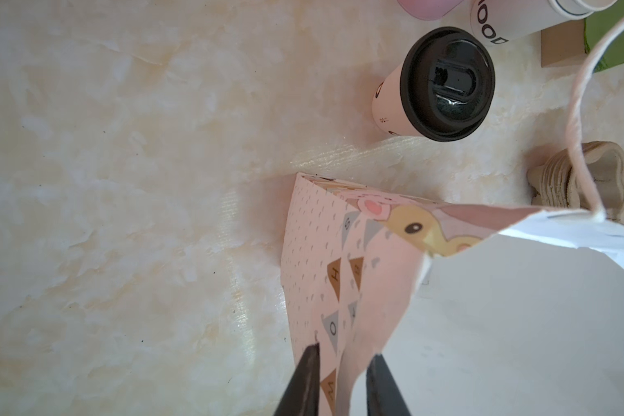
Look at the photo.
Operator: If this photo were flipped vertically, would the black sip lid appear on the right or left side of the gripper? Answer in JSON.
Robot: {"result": "right"}
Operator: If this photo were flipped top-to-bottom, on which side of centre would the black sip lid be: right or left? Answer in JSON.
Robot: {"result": "right"}
